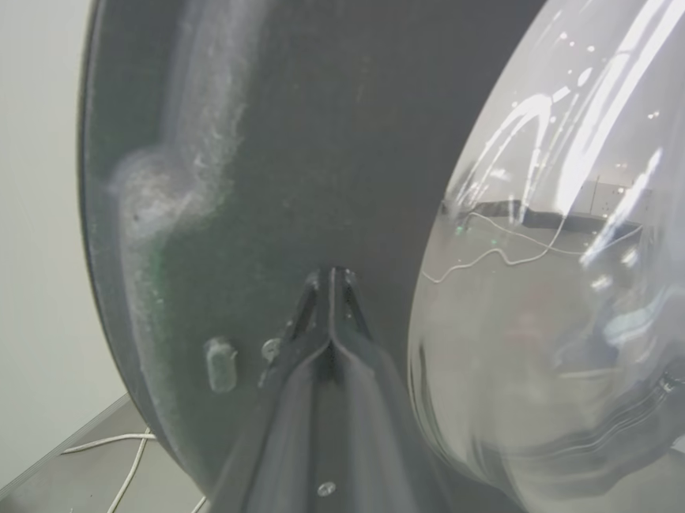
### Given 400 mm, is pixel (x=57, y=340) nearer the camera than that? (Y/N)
N

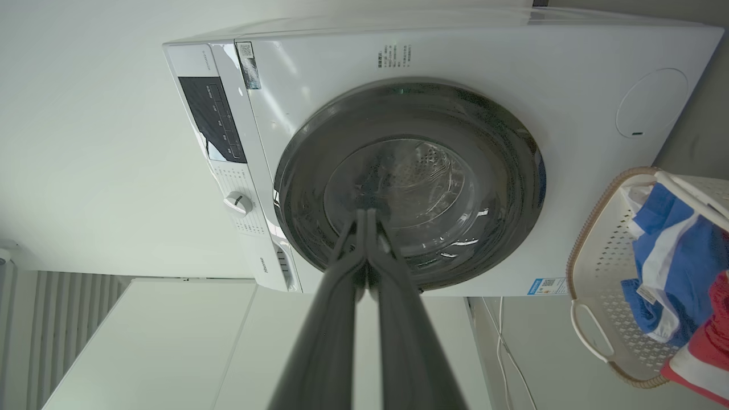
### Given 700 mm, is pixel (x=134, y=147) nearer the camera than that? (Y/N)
N

